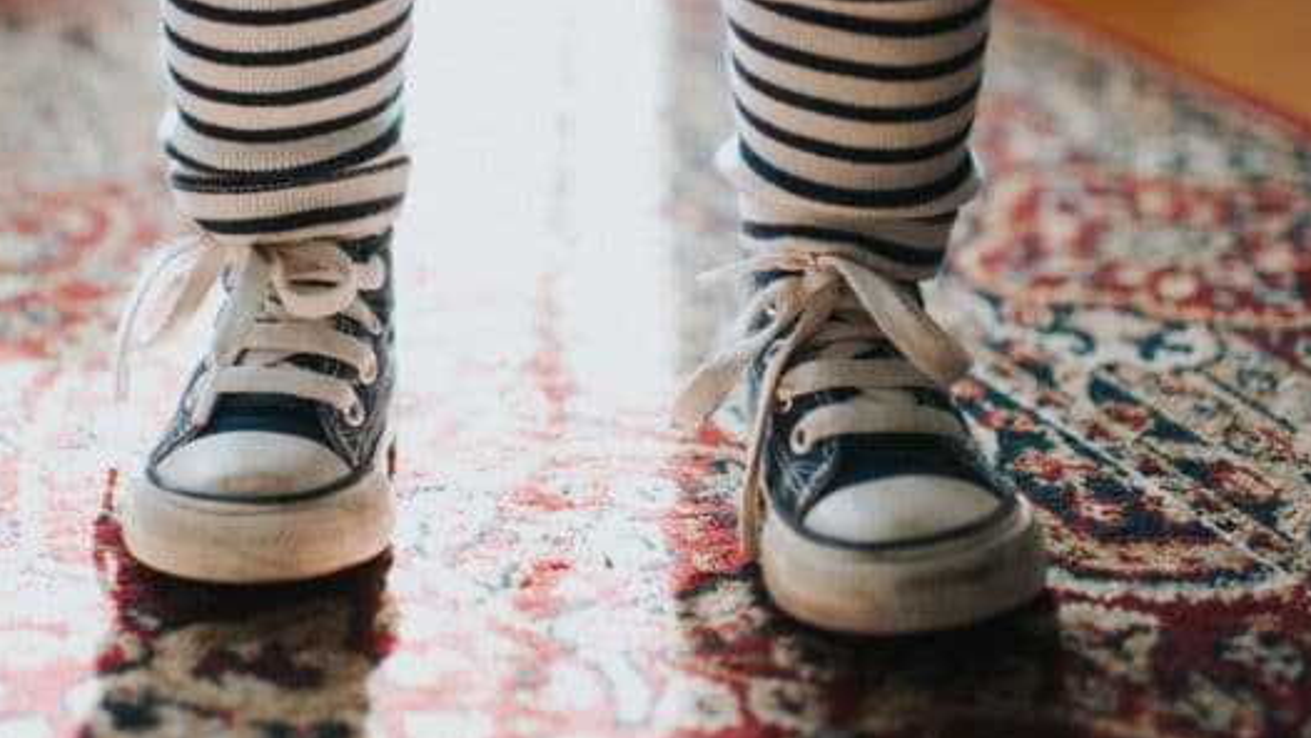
- the canvas sneaker seen at (863, 457) width (real) (cm): 5.2
- point-to-point distance the white rubber toe cap seen at (250, 464)–the white shoelace seen at (826, 357) (cm): 12.8
- the white rubber toe cap seen at (250, 464) depth from viewpoint (cm): 78.1
